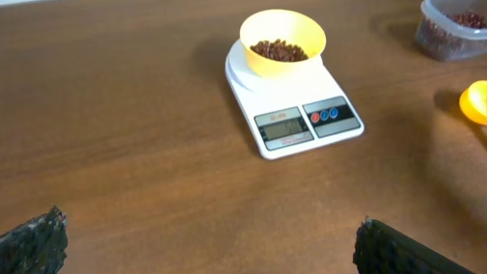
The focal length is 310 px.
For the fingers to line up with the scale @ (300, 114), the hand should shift twelve centimetres right.
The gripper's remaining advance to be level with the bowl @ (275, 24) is forty-three centimetres.
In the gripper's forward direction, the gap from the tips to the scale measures thirty-two centimetres.
